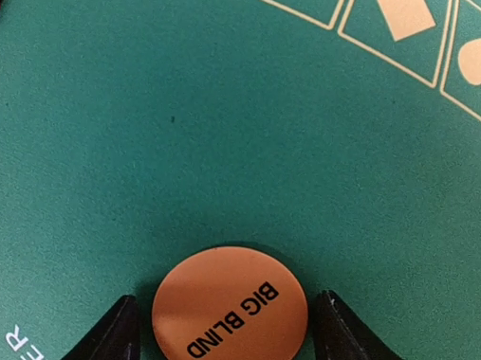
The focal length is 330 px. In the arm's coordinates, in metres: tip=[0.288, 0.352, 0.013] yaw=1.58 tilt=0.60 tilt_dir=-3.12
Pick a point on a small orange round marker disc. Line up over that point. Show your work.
Small orange round marker disc: pixel (231, 308)
Going straight down, the gripper lands at: (228, 312)
Offset right in the image ≈ 0.000 m
Offset up in the image ≈ 0.003 m
Image right, in the arm's axes = (cos(yaw), sin(yaw)) = (cos(1.58), sin(1.58)) = (-0.009, 1.000)
Image up, in the arm's axes = (-sin(yaw), cos(yaw)) = (-1.000, -0.009)
Move = offset right × image right + offset up × image up = 0.000 × (-0.009, 1.000) + 0.003 × (-1.000, -0.009) = (-0.003, 0.000) m
Target = tip + move = (0.288, 0.352) + (-0.003, 0.000) = (0.285, 0.352) m
Distance to move = √((-0.003)² + 0.000²) = 0.003 m
Lined up already (within 0.02 m)? 0.003 < 0.02, so yes
